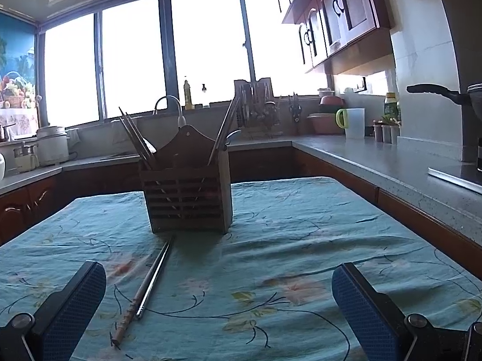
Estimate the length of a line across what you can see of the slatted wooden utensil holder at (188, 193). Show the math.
Real size ≈ 18.1 cm
Edge pixels: (181, 128), (189, 229)
Size in the image = √((189 − 181)² + (229 − 128)²) = 101 px
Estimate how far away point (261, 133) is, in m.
1.763
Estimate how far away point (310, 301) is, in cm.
23.3
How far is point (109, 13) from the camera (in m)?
1.858
